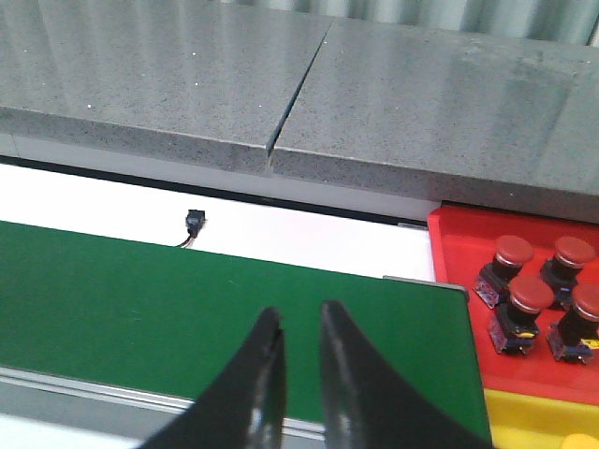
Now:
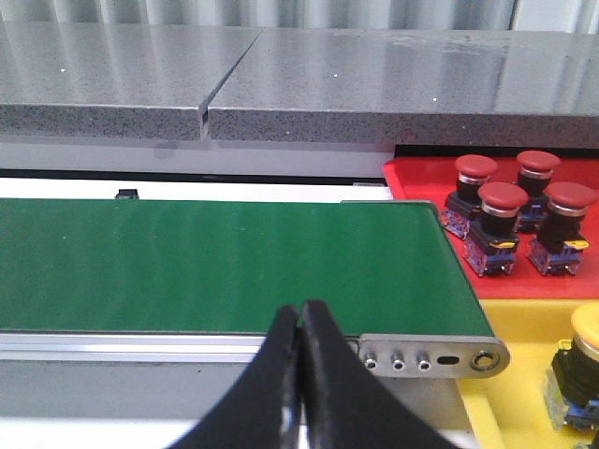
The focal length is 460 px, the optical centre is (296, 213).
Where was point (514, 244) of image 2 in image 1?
[533, 335]
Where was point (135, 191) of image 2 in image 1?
[202, 213]
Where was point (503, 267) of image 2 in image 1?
[521, 348]
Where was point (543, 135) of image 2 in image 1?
[588, 211]
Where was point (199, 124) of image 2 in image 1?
[265, 160]
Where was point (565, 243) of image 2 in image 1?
[581, 340]
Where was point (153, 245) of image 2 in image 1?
[222, 308]
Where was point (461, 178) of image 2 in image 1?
[498, 257]
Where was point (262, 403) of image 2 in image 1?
on the gripper
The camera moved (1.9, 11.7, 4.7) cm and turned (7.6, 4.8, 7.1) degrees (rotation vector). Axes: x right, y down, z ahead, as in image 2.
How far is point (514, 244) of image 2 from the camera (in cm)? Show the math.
Same point in image 1: (533, 335)
Lens distortion: small
Without the rotation = (533, 335) rotated by (-7.6, -4.8, -7.1) degrees = (511, 368)
Disparity in y = 368 - 244 = 124 px
Pixels from centre = 368 - 213 = 155 px
Depth = (focal length * move down - pixels from centre * move ahead) / disparity = (460 * 11.7 - 155 * 4.7) / 124 = (5382 - 728.5) / 124 = 4653.5 / 124 = 37.5 cm
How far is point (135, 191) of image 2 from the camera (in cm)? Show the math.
Same point in image 1: (202, 213)
Lens distortion: small
Without the rotation = (202, 213) rotated by (-7.6, -4.8, -7.1) degrees = (164, 289)
Disparity in y = 289 - 191 = 98 px
Pixels from centre = 289 - 213 = 76 px
Depth = (focal length * move down - pixels from centre * move ahead) / disparity = (460 * 11.7 - 76 * 4.7) / 98 = (5382 - 357.2) / 98 = 5024.8 / 98 = 51.3 cm
